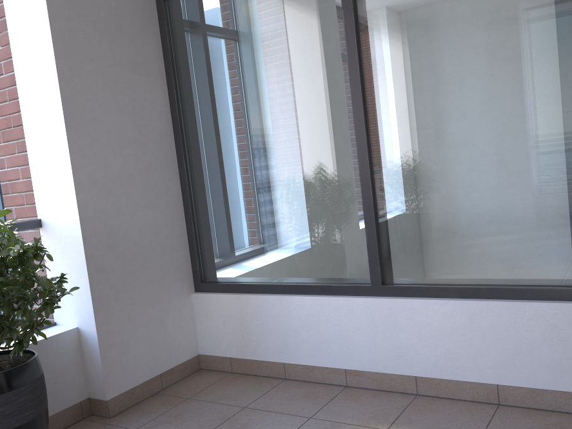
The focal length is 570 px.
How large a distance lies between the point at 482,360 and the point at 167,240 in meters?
1.91

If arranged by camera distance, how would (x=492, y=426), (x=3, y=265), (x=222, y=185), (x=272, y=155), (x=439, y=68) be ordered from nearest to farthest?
(x=3, y=265), (x=492, y=426), (x=439, y=68), (x=272, y=155), (x=222, y=185)

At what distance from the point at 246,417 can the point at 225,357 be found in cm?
72

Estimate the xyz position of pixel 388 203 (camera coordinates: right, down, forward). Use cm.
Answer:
(52, -6, 291)

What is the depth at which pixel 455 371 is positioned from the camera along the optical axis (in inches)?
109

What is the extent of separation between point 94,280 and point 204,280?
2.63ft

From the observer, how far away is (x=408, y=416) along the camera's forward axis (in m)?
2.67

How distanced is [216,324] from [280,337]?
1.56 feet

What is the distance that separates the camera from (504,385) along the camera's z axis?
2656 millimetres

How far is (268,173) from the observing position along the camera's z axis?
3.29 metres

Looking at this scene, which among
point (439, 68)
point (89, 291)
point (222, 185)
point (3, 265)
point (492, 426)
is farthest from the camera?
point (222, 185)

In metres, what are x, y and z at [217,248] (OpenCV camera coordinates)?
(-0.43, 0.21, 3.56)

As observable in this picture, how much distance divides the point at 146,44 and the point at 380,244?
6.03 ft

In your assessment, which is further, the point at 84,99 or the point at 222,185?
the point at 222,185

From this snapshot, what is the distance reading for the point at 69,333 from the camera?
3.05 metres

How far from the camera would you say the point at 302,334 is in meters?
3.22

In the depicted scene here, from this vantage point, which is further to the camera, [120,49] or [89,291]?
[120,49]

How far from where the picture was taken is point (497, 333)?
2643 mm

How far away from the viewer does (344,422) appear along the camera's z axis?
2.69m

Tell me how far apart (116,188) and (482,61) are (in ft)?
6.56

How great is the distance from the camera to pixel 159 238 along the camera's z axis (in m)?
3.44

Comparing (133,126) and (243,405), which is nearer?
(243,405)

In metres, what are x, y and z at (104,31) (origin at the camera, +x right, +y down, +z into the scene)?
(-1.01, -1.01, 3.18)
